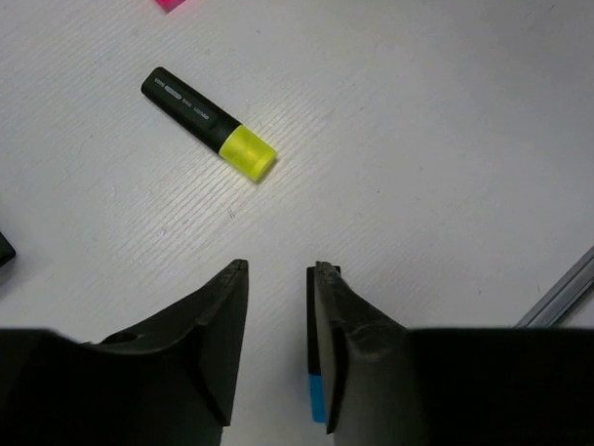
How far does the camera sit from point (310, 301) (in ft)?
0.890

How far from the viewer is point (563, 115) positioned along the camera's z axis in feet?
0.978

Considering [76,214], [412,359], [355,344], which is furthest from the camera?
[76,214]

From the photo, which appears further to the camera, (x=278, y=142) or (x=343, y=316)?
(x=278, y=142)

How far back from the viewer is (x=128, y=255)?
26.8 centimetres

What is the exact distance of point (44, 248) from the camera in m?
0.264

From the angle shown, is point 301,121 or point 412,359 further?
point 301,121

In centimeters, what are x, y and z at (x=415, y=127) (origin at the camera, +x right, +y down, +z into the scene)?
(8.9, -7.2, 29.0)

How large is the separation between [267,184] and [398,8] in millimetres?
172

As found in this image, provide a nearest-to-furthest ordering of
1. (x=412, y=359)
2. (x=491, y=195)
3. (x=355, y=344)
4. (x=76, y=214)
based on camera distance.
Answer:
1. (x=412, y=359)
2. (x=355, y=344)
3. (x=76, y=214)
4. (x=491, y=195)

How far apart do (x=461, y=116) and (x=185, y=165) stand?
21.1 cm

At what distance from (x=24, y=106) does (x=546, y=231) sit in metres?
0.396

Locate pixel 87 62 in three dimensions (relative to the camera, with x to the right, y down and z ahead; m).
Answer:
(-0.153, -0.117, 0.276)

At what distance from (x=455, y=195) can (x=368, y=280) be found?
92 millimetres

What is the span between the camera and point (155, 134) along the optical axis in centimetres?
27.6

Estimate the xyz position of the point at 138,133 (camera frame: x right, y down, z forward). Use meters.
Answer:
(-0.115, -0.065, 0.275)

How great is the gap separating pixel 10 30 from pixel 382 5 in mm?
276

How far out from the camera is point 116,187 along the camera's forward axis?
271mm

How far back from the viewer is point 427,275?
11.10 inches

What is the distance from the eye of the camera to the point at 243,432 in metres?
0.264

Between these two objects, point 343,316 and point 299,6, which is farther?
point 299,6

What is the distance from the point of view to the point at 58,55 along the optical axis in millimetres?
275

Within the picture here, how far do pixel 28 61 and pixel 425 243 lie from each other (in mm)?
318
